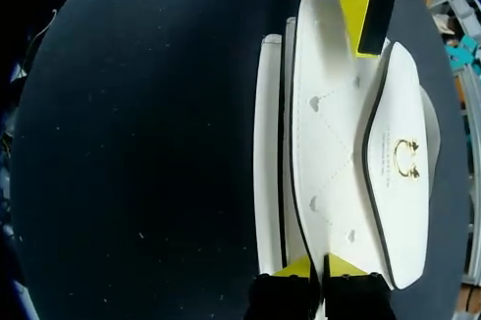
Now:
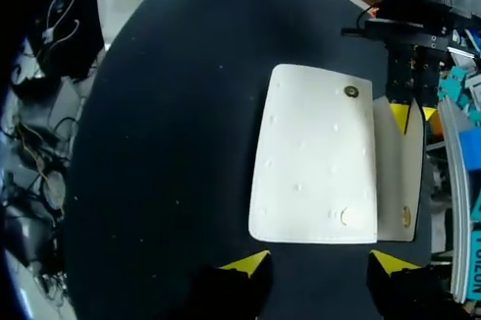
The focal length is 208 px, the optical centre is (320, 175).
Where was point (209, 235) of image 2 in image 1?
[207, 281]
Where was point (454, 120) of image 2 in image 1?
[477, 91]
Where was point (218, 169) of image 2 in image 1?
[208, 162]
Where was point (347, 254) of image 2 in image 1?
hidden
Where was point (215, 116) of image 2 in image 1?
[200, 66]
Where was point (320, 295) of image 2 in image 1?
out of view
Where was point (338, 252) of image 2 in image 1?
hidden
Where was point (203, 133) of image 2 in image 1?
[178, 99]
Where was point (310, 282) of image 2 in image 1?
hidden
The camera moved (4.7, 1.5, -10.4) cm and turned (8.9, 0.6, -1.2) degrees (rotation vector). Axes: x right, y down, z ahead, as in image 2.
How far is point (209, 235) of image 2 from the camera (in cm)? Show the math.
In image 1: (207, 281)
Lens distortion: too large to triangulate
Estimated depth: about 19.5 cm
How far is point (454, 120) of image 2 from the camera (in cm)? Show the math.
In image 1: (477, 91)
Lens distortion: too large to triangulate
Estimated depth: about 80.9 cm
